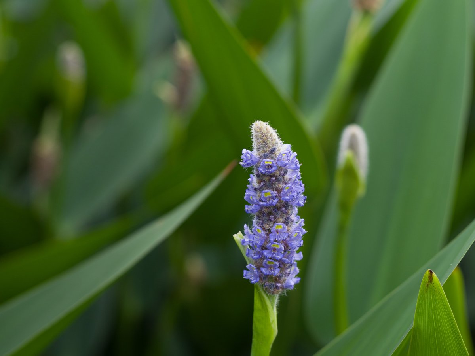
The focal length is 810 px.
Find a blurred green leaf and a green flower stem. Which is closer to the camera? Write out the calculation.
Blurred green leaf: at (109, 161), depth ~ 71.8 cm
Green flower stem: at (344, 211), depth ~ 43.7 cm
Compare the depths: 43.7 < 71.8
Closer to the camera: green flower stem
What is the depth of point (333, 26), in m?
0.676
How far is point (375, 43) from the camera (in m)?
0.642
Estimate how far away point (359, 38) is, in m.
0.571
